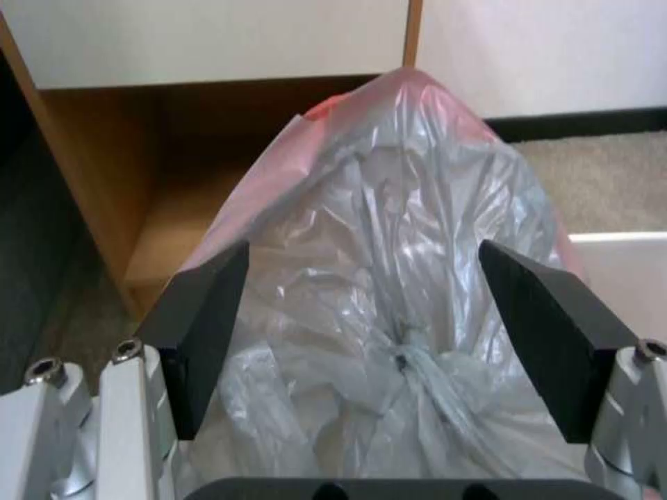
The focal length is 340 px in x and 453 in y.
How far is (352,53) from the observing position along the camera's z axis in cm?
33.6

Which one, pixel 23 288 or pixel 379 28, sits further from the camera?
pixel 23 288

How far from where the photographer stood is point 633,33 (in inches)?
27.78

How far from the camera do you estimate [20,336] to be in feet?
1.449

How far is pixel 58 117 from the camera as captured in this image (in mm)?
350

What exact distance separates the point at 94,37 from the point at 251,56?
138 millimetres

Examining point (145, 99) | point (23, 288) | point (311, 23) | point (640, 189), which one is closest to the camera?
point (311, 23)

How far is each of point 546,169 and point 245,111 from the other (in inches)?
25.90

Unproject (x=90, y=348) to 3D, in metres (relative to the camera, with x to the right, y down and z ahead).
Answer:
(-0.343, 0.107, 0.475)

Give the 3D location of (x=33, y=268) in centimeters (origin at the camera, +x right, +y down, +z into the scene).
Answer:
(-42.0, 2.2, 46.9)

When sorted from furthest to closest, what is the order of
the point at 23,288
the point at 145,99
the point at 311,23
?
1. the point at 145,99
2. the point at 23,288
3. the point at 311,23

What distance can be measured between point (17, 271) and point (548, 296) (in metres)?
0.589

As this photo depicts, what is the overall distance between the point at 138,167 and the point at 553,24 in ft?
2.626

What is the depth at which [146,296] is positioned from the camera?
0.495 meters

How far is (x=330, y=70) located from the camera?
342 mm

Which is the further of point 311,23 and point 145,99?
point 145,99

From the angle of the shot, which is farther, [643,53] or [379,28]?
[643,53]

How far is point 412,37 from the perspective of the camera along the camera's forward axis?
0.333 meters

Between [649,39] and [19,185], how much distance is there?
3.815ft

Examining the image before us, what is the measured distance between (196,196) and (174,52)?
263 mm

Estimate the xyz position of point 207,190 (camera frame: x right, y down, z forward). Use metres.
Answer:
(-0.209, -0.072, 0.564)

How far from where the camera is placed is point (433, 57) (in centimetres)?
68.8

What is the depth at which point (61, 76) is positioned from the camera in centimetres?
31.6
